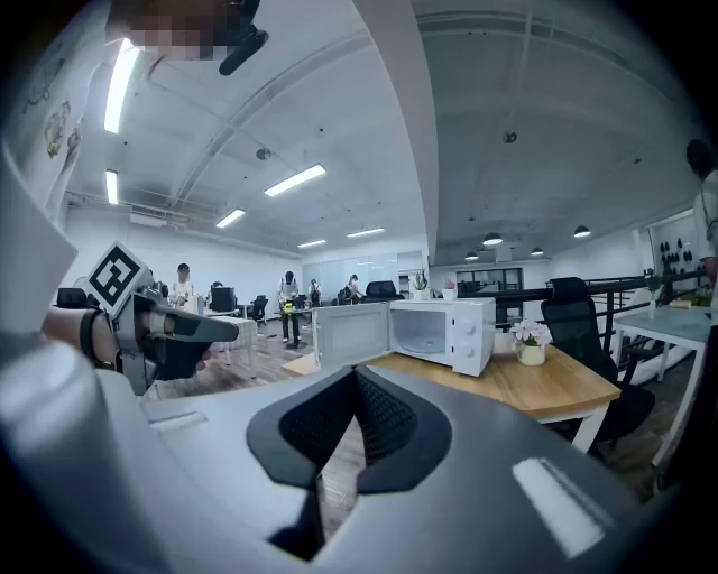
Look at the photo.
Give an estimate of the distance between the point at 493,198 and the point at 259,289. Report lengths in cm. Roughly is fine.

Somewhere around 716 cm.

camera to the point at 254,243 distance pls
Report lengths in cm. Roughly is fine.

505 cm from the camera.

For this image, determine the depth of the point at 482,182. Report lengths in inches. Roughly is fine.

Its depth is about 102 in.

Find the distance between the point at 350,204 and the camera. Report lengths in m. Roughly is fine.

4.28 m from the camera.

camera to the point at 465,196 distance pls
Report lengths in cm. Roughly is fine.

The depth is 315 cm.

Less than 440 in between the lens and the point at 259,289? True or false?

True.

